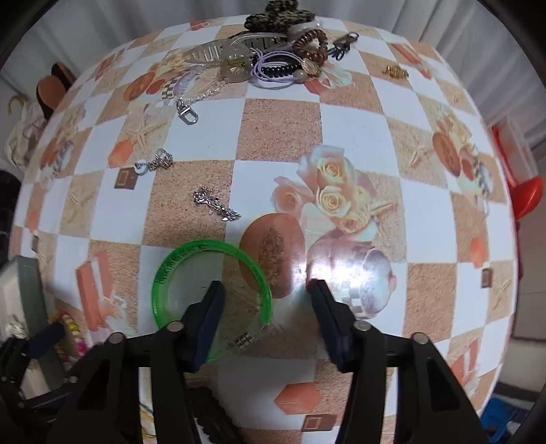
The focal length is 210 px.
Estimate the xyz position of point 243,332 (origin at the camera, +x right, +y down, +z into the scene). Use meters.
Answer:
(-0.015, 0.062, 0.121)

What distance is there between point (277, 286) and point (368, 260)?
62 mm

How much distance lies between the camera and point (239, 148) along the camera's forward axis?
14.4 centimetres

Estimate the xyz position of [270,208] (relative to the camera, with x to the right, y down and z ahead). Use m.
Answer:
(0.002, -0.016, 0.135)

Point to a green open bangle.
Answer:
(191, 260)

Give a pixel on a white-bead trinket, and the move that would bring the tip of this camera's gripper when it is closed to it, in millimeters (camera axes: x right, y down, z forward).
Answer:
(153, 164), offset (-92, -91, 14)

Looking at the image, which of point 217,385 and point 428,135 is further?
point 428,135

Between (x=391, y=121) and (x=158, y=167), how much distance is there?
207 millimetres

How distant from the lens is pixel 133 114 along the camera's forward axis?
157mm

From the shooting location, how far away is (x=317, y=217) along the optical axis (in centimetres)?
13.3

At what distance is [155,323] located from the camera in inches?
4.79

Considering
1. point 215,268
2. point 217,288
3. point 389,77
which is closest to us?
point 217,288

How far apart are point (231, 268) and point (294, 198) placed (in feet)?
0.20

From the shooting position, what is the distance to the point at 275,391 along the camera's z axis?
11.2 cm

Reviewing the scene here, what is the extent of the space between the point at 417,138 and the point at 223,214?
18.5 centimetres

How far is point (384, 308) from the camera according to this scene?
0.12 metres

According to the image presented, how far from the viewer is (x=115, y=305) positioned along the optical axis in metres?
0.12

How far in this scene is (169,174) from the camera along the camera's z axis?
0.14m

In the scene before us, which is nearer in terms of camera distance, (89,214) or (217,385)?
(217,385)
